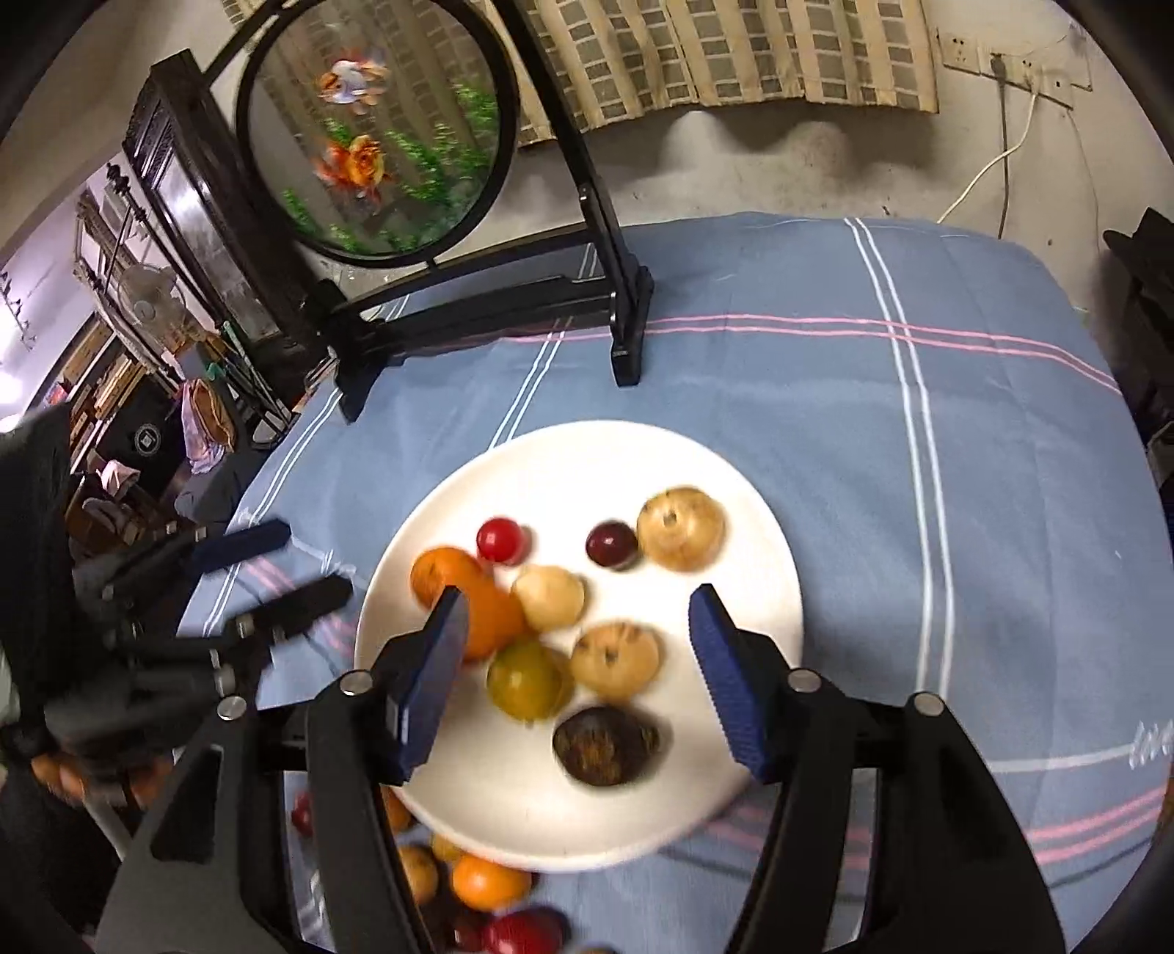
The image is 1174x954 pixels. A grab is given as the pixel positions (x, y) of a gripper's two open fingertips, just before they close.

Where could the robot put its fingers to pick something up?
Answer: [[481, 580], [538, 521]]

